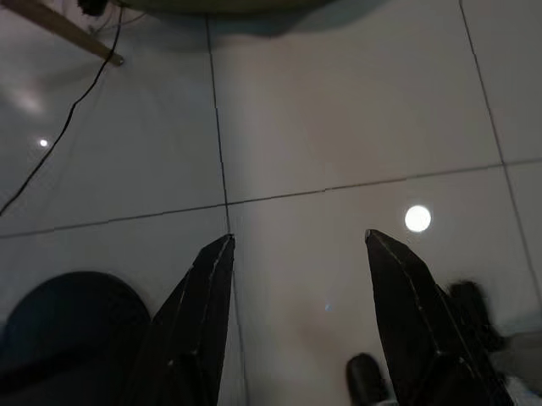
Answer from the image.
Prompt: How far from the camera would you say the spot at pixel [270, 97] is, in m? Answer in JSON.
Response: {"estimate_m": 0.817}

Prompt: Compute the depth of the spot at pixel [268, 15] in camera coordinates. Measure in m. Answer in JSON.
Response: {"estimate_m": 0.848}

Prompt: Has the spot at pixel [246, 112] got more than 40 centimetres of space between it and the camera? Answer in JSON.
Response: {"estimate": true}

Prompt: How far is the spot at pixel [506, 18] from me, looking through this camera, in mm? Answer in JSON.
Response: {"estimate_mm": 807}

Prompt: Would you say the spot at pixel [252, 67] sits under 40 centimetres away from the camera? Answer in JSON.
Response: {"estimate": false}

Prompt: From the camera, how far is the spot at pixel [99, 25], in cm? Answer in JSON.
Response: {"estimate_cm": 87.0}

